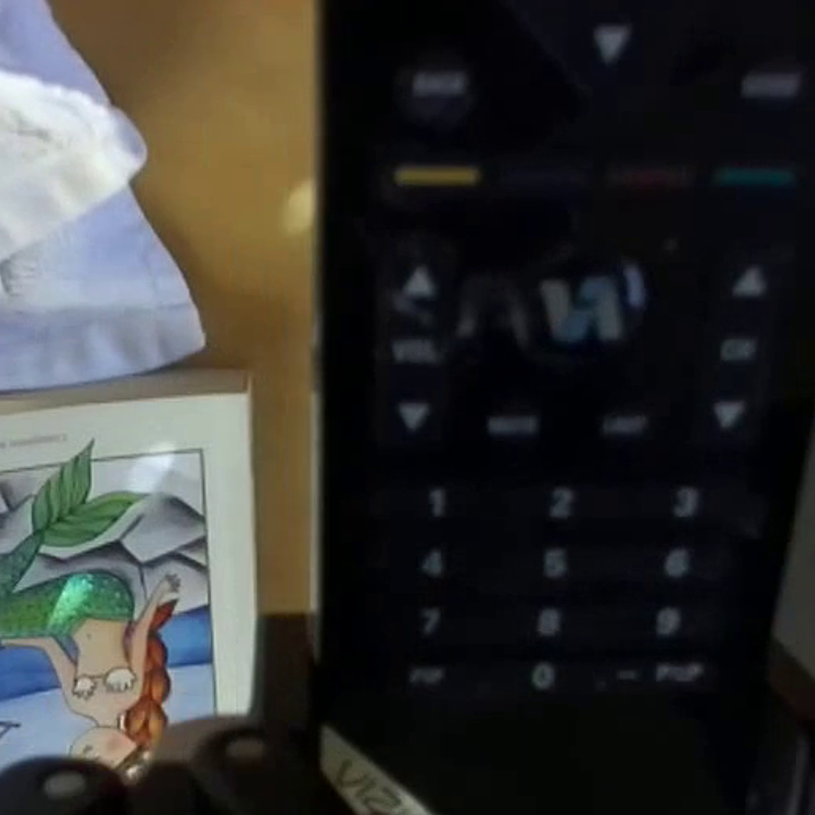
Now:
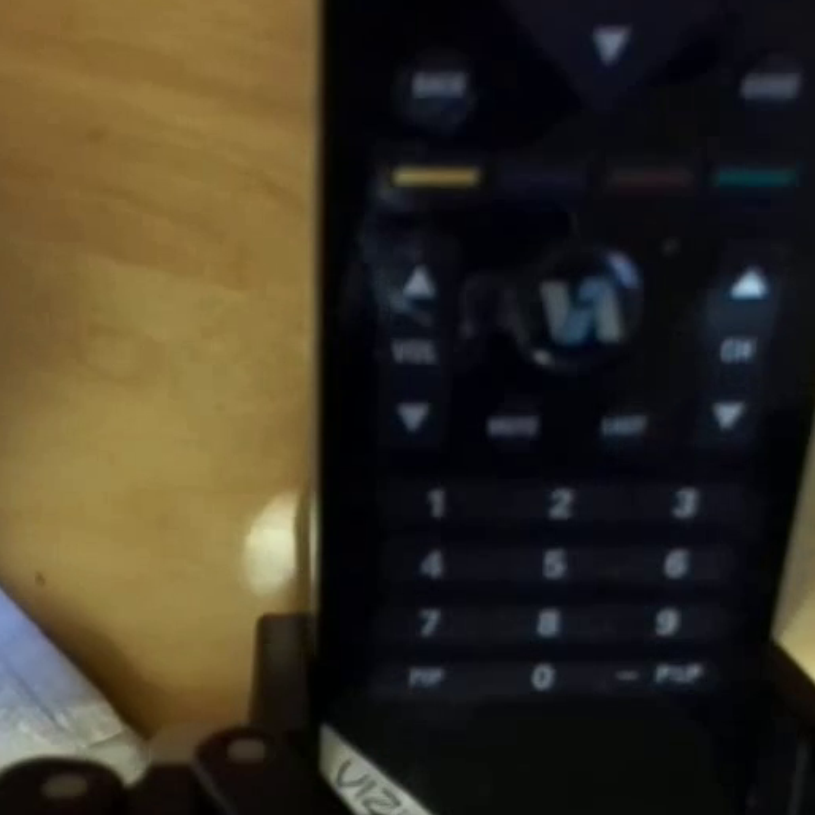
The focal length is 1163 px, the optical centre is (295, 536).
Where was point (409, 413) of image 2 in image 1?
moved
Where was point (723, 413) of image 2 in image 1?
moved
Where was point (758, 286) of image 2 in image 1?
moved
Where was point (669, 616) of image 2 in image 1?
moved
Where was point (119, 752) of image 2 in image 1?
[188, 314]
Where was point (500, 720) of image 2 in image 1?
moved
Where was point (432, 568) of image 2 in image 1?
moved
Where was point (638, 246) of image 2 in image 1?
moved
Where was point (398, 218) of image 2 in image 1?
moved
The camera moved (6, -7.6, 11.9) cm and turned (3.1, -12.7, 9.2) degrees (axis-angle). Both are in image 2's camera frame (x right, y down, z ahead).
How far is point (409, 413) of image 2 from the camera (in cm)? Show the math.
Same point in image 1: it moved, so can't triangulate
Depth: about 12.6 cm
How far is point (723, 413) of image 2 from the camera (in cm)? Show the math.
Same point in image 1: it moved, so can't triangulate
Depth: about 12.6 cm
